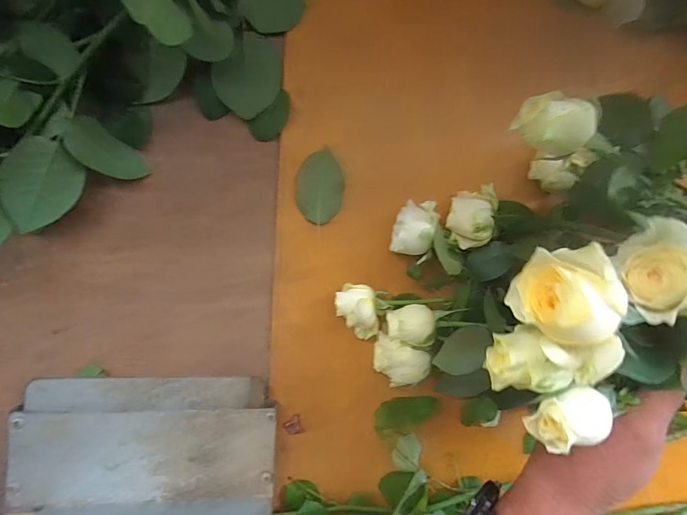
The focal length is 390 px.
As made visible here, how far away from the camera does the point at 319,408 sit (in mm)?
386

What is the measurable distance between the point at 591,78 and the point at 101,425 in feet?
1.85

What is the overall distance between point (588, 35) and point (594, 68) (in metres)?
0.03

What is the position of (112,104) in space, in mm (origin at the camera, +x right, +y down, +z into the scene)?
(-204, -134, 343)

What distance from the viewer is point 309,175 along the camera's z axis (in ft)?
1.22

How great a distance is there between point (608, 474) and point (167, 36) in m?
0.38

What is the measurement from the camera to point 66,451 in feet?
1.07

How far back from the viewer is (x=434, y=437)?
0.41 m

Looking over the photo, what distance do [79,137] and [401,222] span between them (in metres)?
0.28

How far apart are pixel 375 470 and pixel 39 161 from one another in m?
0.41

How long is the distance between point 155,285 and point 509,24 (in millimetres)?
431

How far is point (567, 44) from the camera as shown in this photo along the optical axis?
0.40 meters

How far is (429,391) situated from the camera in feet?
1.32

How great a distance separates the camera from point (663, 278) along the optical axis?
21.9 centimetres

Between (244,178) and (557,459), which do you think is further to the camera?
(244,178)

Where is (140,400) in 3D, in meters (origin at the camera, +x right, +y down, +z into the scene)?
(-0.180, 0.127, 0.344)

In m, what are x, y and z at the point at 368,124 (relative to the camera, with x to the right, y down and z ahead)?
(0.023, -0.130, 0.387)

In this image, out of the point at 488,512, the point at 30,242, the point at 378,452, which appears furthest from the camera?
the point at 378,452

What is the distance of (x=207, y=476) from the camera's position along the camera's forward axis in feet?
1.15

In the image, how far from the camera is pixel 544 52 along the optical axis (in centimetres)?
40.5

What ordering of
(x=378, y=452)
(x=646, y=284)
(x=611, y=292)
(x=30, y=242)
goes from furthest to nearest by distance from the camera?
(x=378, y=452)
(x=30, y=242)
(x=646, y=284)
(x=611, y=292)

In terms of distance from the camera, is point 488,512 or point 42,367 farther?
point 42,367

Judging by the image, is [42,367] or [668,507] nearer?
[42,367]
